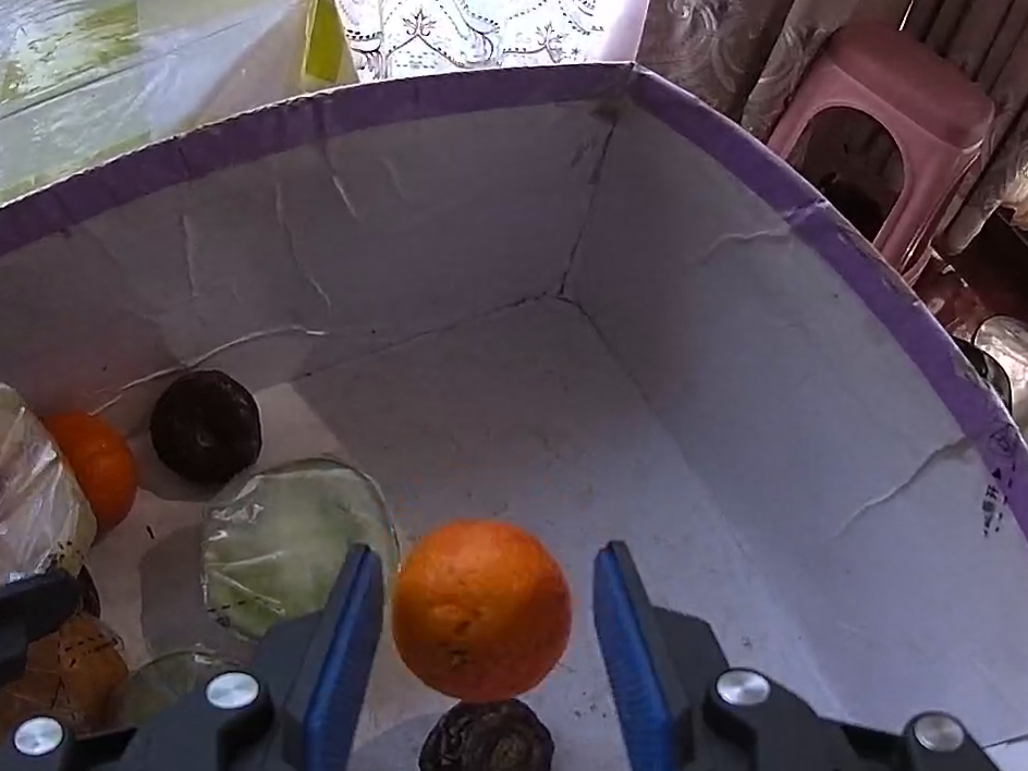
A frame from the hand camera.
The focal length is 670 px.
Assuming they are the same real size, which would fill less of this camera's frame, the dark fruit at <484, 756> or the orange at <478, 603>?
The dark fruit.

Cutting away the image from the bottom up, is the dark fruit at <484, 756> gone before the orange at <478, 603>?
Yes.

With image rows numbered from the top starting at zero, is the row number of the orange at <478, 603> larger than that of the dark fruit at <484, 756>?
No.

